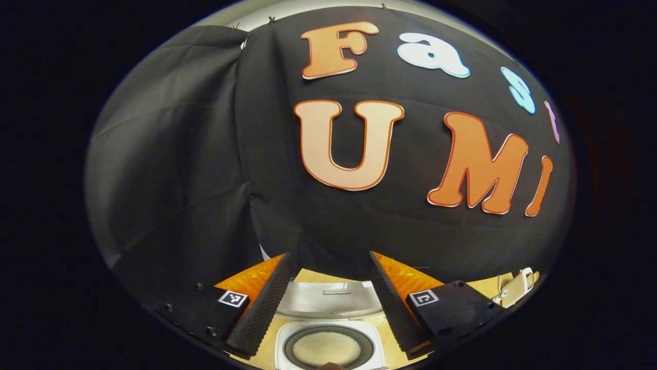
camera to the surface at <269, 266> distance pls 11.1 centimeters
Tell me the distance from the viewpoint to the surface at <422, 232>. 46.4 centimeters
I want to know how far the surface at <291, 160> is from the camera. 62.2 centimeters
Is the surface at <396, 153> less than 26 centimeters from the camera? no
